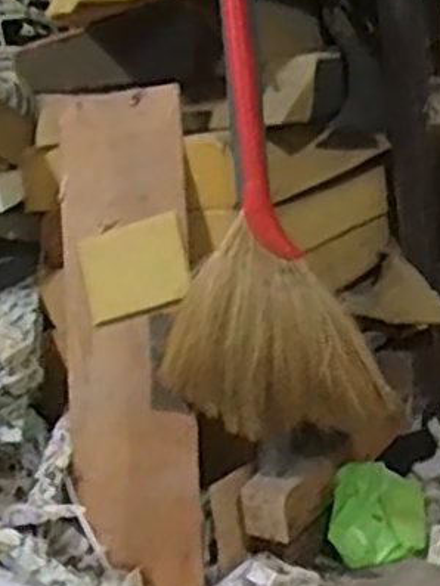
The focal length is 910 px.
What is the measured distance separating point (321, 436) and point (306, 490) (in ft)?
0.298

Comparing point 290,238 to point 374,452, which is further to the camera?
point 374,452

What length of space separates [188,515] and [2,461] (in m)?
0.350

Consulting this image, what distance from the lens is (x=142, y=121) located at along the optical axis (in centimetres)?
143.9

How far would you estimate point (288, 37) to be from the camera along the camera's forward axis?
141.4 cm

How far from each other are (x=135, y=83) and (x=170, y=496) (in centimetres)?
65.2

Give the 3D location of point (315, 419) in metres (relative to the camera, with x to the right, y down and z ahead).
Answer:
(0.149, 0.197, 1.414)

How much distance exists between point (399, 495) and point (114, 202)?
679 mm

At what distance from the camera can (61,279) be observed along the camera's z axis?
1.575 m

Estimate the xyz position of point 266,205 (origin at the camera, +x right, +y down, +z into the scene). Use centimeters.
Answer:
(6.8, -12.7, 130.9)

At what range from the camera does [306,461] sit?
1.443m

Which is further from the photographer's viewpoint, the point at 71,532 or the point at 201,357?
the point at 71,532

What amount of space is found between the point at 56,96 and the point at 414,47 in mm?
641

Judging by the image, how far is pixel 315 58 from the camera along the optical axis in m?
1.392

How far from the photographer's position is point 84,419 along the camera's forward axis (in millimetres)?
1536

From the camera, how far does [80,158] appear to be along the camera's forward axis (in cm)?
148.8

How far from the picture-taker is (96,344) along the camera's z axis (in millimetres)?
1492

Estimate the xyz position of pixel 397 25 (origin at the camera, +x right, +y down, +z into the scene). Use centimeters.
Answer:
(31.7, -47.9, 157.3)

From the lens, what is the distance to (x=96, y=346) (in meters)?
1.499

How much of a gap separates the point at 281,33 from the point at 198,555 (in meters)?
0.824

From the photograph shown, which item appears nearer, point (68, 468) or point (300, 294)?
point (300, 294)
